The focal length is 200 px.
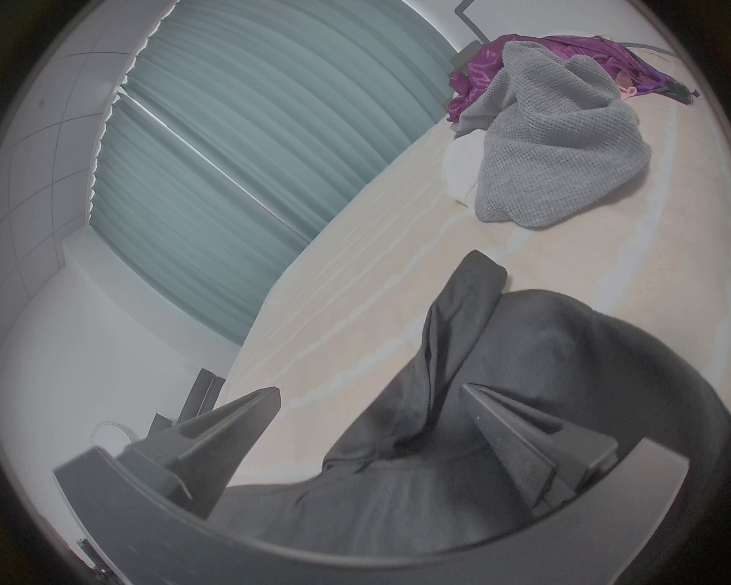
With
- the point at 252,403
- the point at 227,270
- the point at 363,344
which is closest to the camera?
the point at 252,403

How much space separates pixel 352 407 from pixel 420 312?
3.81 inches

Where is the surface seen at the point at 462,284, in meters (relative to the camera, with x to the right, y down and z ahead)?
(0.063, -0.005, 0.120)

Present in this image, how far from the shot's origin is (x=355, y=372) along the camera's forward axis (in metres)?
0.173

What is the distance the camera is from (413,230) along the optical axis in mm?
254

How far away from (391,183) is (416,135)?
93.4 centimetres

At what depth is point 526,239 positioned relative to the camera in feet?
0.384

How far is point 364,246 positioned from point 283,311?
31.5 centimetres

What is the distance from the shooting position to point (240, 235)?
1.341m

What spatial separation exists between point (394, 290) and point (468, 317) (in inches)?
4.01

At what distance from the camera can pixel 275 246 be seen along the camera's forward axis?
1422 millimetres

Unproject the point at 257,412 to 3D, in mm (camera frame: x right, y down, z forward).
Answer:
(-46, 50, 68)

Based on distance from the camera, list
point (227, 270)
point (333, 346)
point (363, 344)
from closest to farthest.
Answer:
point (363, 344) → point (333, 346) → point (227, 270)

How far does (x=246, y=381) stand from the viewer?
420 millimetres

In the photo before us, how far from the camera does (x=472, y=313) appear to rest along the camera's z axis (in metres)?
0.108

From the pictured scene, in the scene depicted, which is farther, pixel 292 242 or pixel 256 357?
pixel 292 242

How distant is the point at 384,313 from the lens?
193mm

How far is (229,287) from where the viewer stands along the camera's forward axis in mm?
1616

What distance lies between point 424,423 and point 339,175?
4.562ft

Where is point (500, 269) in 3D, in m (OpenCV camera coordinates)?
(0.087, -0.015, 0.112)

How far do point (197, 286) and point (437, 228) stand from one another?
2.187 m

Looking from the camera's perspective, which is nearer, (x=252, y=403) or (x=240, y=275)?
(x=252, y=403)

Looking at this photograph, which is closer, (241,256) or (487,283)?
(487,283)
